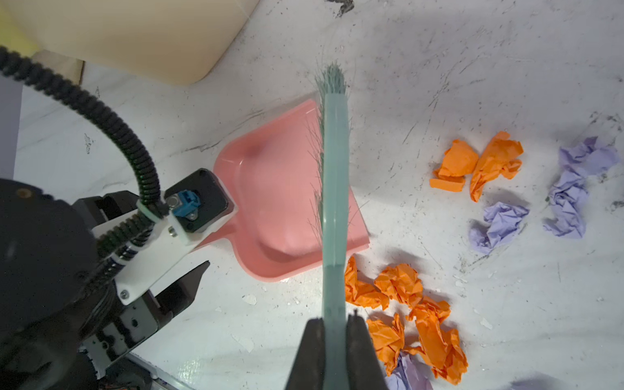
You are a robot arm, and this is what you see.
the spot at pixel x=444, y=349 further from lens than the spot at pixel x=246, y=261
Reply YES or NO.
NO
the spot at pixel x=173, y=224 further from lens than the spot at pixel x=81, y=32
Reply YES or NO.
NO
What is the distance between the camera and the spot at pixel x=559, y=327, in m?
0.209 m
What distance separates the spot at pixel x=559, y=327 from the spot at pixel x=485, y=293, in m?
0.055 m
